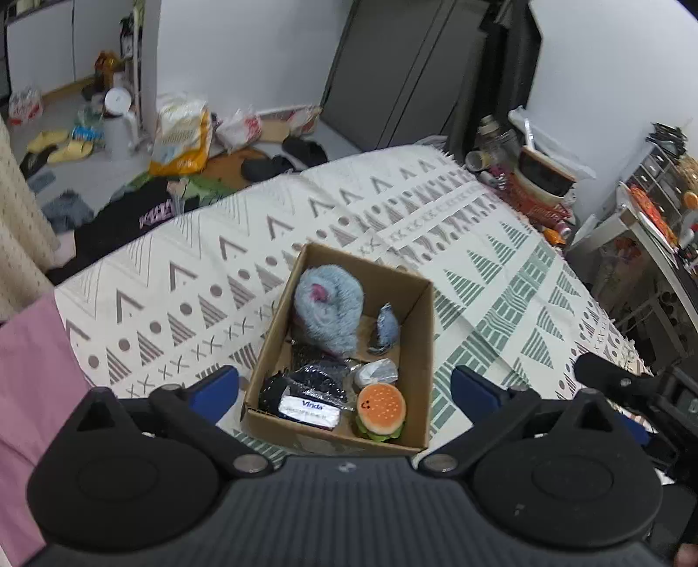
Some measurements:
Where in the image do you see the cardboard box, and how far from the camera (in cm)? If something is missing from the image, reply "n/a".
(425, 345), 32.3 centimeters

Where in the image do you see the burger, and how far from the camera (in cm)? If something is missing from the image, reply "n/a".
(380, 409), 30.5 centimeters

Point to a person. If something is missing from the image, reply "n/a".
n/a

